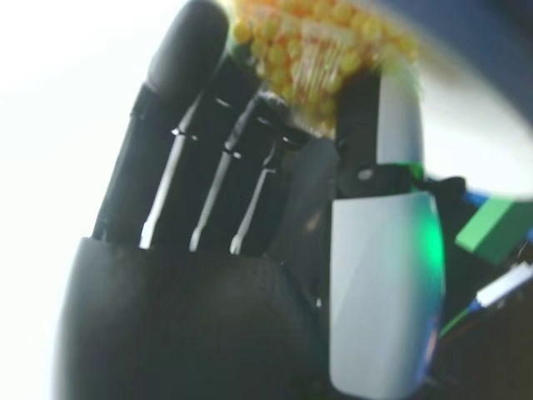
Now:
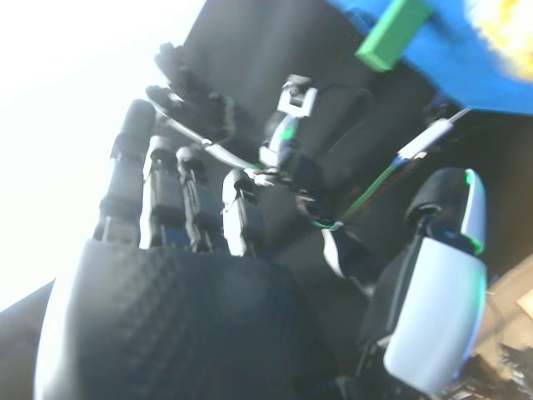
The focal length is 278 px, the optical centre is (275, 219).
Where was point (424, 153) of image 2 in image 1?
[504, 300]
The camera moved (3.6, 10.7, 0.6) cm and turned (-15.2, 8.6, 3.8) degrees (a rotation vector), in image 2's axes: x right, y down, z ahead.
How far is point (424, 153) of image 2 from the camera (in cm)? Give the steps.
Match in image 1: (504, 300)
Lens distortion: too large to triangulate
Depth by eye ≈ 51.7 cm
